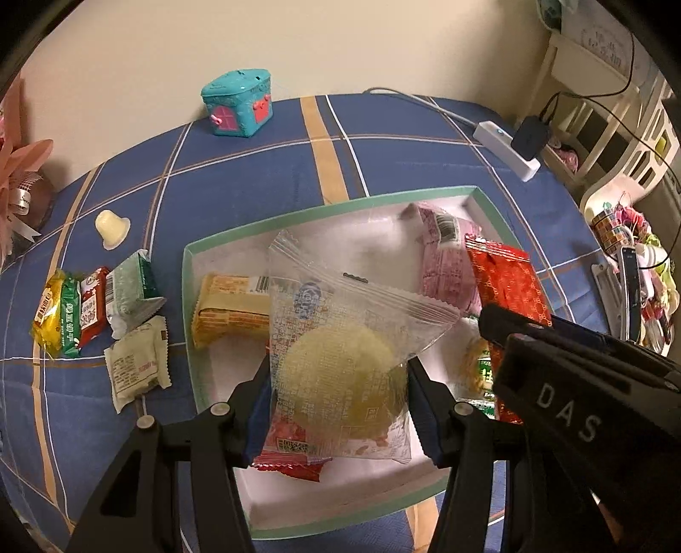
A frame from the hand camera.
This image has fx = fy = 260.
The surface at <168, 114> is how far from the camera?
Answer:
About 29.8 centimetres from the camera.
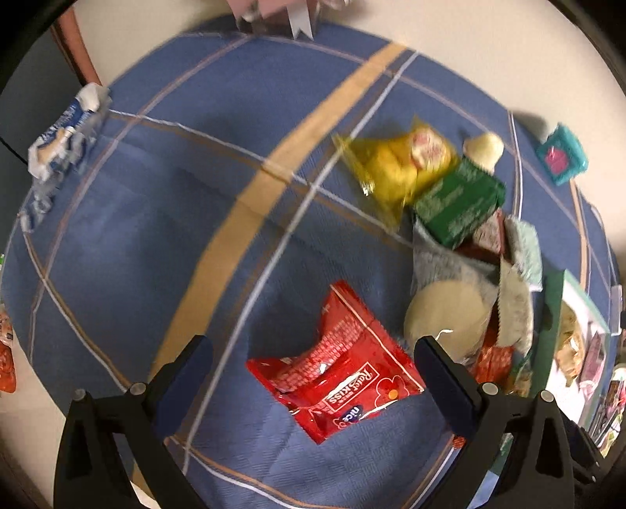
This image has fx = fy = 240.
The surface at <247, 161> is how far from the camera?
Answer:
About 17.8 centimetres from the camera.
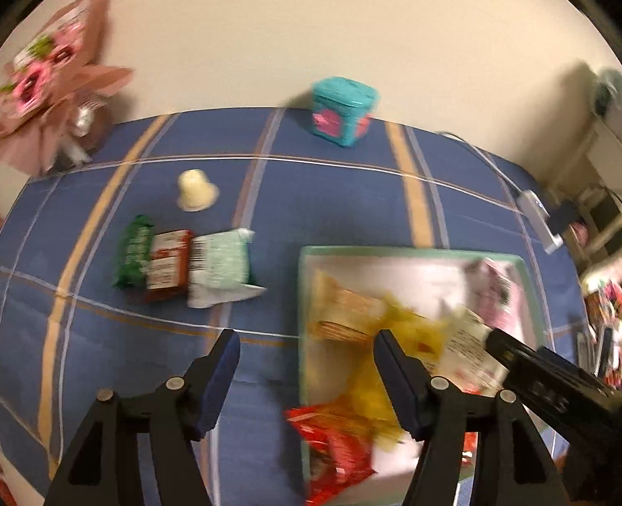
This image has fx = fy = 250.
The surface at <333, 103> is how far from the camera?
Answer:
About 29.6 centimetres from the camera.
